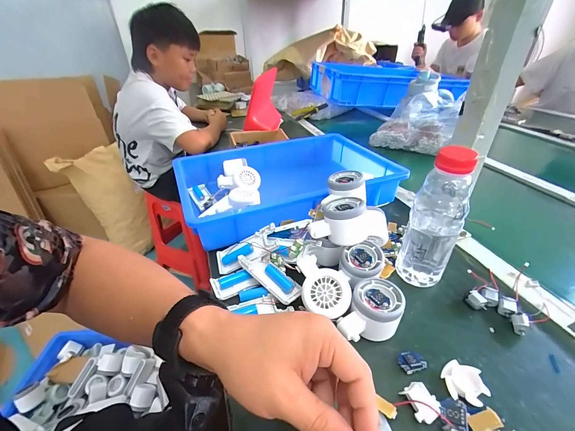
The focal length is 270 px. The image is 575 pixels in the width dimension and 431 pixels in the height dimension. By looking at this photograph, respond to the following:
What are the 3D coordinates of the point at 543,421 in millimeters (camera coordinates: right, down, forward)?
(246, 198, 263)

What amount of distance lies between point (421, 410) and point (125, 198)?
152.4cm

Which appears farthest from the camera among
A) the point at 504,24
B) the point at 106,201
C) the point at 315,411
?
the point at 106,201

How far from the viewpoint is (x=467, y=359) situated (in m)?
0.312

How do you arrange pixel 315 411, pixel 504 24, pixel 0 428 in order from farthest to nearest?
pixel 504 24, pixel 0 428, pixel 315 411

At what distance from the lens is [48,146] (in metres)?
1.322

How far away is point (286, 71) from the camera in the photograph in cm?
144.8

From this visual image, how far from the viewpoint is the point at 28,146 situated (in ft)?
4.231

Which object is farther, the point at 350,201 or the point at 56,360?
the point at 56,360

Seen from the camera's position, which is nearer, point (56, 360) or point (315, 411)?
point (315, 411)

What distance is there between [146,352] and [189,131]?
26.78 inches

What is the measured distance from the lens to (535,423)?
26.2cm

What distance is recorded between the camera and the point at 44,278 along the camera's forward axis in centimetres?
27.0

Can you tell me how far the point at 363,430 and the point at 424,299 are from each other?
24.5cm

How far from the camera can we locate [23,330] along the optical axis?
1080 mm

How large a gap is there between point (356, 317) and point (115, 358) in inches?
32.68

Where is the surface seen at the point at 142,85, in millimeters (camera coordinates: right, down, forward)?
(-423, -377, 797)

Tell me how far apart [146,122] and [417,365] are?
86.8 cm

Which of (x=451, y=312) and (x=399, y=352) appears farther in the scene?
(x=451, y=312)

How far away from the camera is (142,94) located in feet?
2.625

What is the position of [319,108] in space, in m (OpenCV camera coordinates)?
(0.130, -0.439, 1.122)

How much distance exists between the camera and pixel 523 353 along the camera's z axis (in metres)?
0.317

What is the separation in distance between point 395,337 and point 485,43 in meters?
0.409
